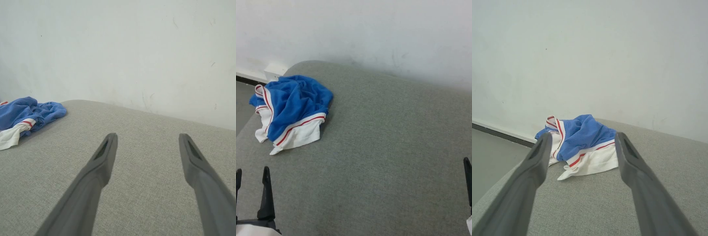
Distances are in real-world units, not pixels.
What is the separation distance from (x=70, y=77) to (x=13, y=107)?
0.42 meters

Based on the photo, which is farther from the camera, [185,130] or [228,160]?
[185,130]

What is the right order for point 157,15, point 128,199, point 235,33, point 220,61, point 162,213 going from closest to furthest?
point 162,213
point 128,199
point 235,33
point 220,61
point 157,15

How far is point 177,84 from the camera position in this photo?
1.630ft

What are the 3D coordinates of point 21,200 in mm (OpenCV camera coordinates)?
(-136, 117, 252)

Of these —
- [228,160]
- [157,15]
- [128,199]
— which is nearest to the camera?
[128,199]

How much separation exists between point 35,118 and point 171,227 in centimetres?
35.5

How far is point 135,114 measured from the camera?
1.499ft

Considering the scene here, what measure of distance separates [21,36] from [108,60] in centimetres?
52.8

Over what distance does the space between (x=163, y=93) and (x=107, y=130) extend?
271 millimetres

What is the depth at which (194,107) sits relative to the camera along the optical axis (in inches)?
19.45

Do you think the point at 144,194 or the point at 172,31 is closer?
the point at 144,194

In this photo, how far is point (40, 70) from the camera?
923 mm

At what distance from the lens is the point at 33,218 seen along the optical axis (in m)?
0.22

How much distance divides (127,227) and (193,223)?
0.250 feet

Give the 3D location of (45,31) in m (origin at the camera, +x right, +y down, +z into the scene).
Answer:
(-0.309, -0.372, 0.751)

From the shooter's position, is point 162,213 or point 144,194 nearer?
point 162,213

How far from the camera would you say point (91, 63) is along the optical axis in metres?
0.69

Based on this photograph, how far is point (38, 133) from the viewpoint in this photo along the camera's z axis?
1.355 ft

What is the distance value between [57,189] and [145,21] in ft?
1.56

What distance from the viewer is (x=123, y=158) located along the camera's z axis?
0.28m

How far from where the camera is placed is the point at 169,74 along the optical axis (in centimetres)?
49.8

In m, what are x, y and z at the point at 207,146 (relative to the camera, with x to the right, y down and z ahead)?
(0.166, 0.056, 0.281)
